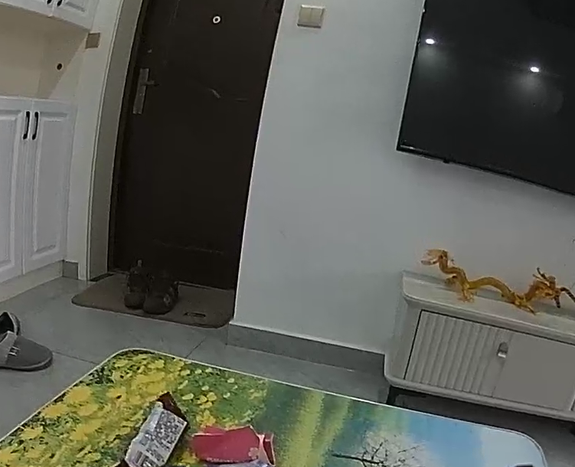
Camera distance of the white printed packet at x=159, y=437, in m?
0.41 metres
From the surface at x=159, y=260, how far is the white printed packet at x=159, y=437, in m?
2.17 metres
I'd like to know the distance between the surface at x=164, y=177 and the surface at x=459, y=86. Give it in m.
1.57 metres
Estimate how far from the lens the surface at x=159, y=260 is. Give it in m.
2.50 metres
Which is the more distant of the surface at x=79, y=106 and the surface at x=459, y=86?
the surface at x=79, y=106
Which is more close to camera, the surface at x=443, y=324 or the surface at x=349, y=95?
the surface at x=443, y=324
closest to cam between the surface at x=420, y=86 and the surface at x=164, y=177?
the surface at x=420, y=86
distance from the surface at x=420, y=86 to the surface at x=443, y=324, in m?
0.76 metres
